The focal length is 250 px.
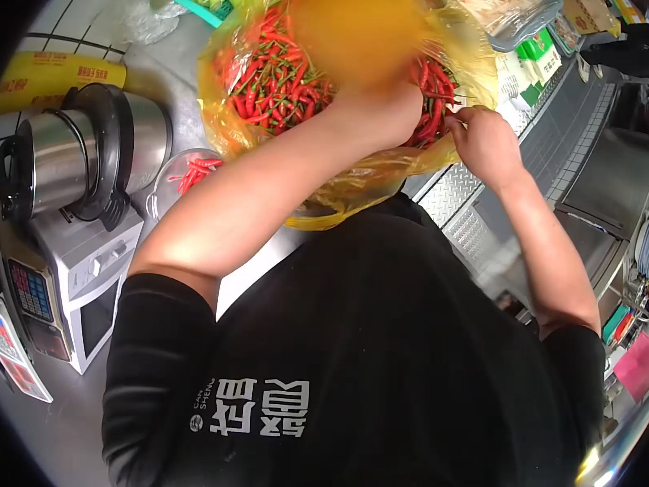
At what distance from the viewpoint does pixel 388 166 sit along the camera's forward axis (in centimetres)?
29.5

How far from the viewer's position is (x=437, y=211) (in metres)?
1.211

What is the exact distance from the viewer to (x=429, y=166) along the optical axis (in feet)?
0.981

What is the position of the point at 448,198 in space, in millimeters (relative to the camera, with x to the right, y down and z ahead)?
(652, -241, 1189)

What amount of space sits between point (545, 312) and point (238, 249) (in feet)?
1.180

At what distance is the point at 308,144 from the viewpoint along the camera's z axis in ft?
0.648

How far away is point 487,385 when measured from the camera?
2.759 feet

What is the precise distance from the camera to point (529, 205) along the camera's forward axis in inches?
8.47

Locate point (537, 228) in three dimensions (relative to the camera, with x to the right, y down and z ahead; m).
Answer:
(0.246, -0.017, 0.210)

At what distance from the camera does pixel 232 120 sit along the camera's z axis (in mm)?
264

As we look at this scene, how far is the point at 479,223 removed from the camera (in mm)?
1260

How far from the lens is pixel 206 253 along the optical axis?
19.8cm

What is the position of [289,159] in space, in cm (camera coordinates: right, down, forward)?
(-3.0, -6.9, 19.7)
